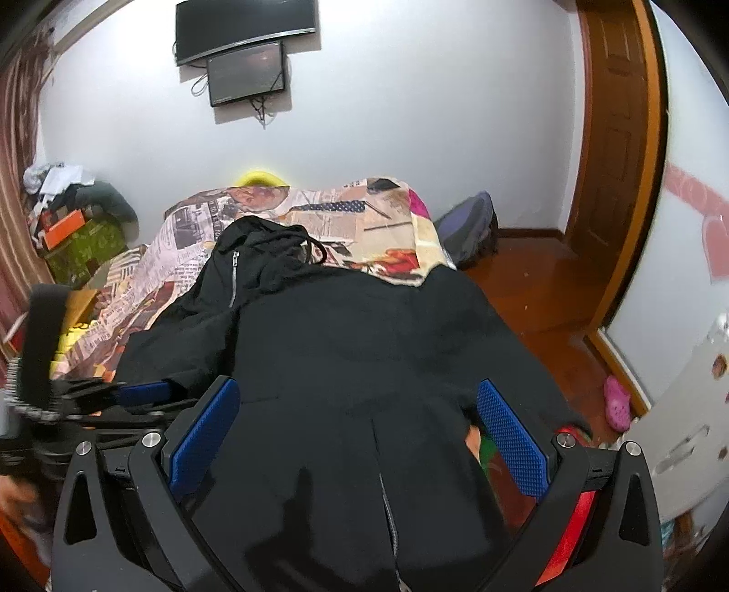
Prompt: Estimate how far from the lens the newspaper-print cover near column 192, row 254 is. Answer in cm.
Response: approx. 56.7 cm

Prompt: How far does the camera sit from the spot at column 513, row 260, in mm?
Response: approx. 1491 mm

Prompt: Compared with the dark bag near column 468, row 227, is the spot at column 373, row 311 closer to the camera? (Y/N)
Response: Y

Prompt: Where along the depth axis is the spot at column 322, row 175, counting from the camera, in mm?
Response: approx. 1391 mm

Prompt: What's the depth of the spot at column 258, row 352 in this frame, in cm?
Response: approx. 30.0 cm

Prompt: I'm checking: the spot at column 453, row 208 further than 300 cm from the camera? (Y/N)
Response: N

